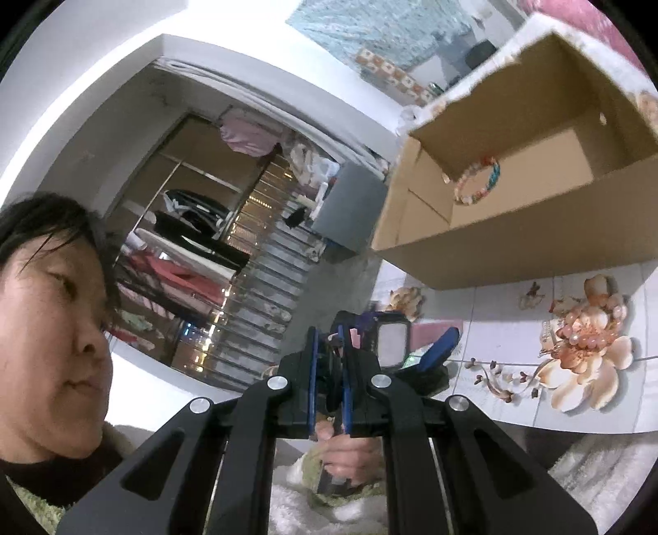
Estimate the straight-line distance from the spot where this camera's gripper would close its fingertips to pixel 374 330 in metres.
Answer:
0.048

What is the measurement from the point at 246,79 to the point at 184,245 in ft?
4.741

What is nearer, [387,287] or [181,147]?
[387,287]

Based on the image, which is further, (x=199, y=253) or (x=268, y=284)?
(x=268, y=284)

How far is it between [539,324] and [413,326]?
0.176m

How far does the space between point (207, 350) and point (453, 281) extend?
253.1 cm

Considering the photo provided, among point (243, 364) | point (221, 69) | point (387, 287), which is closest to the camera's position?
point (387, 287)

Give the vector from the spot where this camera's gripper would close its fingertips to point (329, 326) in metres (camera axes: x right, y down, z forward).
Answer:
(0.020, 0.348, 1.622)

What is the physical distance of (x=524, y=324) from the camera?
0.179 m

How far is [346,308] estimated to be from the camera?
162.8cm

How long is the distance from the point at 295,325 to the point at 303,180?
4.458ft

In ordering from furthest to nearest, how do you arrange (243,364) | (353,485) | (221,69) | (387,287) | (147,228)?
(243,364)
(147,228)
(221,69)
(387,287)
(353,485)

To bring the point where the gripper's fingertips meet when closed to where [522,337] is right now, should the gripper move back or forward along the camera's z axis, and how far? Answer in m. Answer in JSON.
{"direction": "forward", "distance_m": 0.047}

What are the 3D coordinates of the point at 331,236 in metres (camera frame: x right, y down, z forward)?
(0.036, -0.237, 1.694)

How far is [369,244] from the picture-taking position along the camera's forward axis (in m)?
1.713

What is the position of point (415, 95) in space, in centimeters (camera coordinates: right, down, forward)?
(71.7, -141.5, 157.7)

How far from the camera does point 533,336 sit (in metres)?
0.164

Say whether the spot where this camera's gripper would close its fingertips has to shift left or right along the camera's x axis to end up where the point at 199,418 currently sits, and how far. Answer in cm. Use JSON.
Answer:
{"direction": "left", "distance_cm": 3.7}

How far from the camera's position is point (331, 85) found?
5.019ft

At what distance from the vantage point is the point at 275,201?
8.961 ft

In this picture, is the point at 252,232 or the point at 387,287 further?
the point at 252,232

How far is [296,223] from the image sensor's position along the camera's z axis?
2207 mm

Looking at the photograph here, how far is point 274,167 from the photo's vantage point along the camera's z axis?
108.30 inches

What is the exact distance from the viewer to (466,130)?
0.276 meters

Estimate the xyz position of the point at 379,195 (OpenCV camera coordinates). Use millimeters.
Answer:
(382, -549, 1736)

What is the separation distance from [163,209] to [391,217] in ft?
9.008

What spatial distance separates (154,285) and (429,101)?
2.666m
